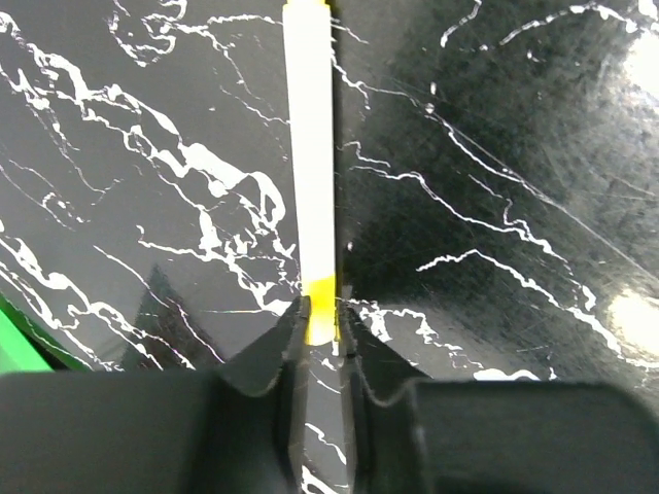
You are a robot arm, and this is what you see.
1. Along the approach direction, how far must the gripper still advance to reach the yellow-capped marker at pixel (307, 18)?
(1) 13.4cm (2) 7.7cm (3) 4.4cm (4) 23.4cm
3
